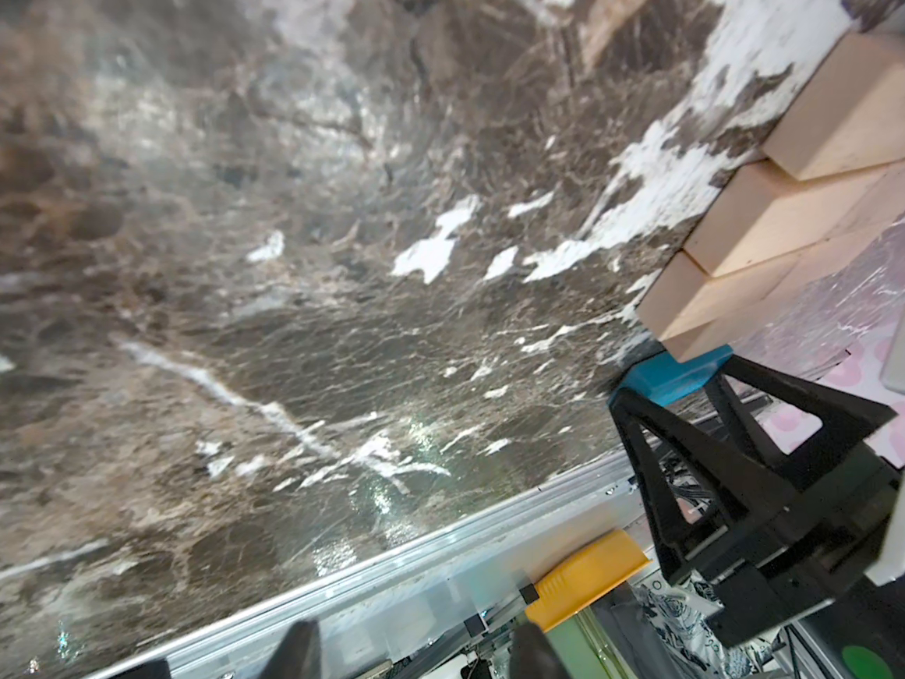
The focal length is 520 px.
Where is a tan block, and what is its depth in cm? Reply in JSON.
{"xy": [773, 215], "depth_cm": 14.9}
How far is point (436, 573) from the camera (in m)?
0.38
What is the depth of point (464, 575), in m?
0.45
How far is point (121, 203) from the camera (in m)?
0.07
